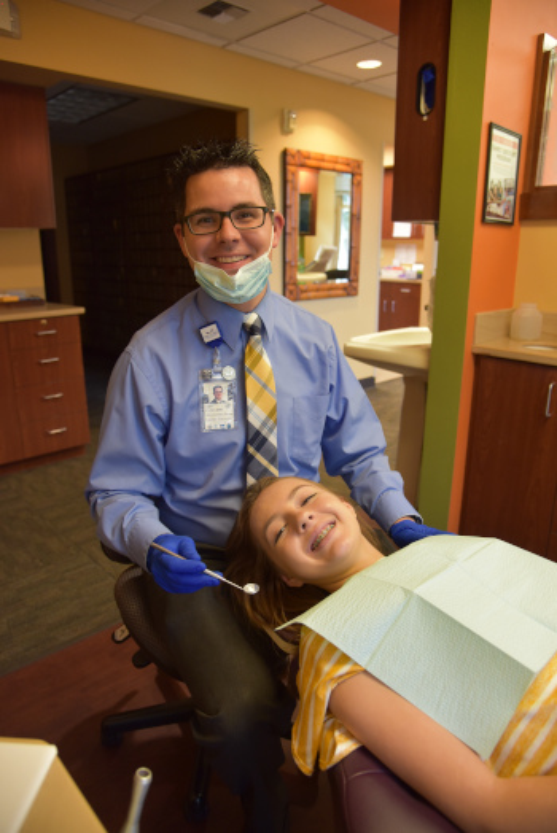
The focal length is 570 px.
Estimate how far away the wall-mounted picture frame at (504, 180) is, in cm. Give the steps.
Opposite edges: (505, 128), (498, 224)
Physical span ≈ 37.2 cm
Span in the image = sqrt((505 - 498)^2 + (224 - 128)^2) = 96 px
Distance from the camera = focal length * physical span / span in the image = 570 * 37.2 / 96 = 220.9 cm
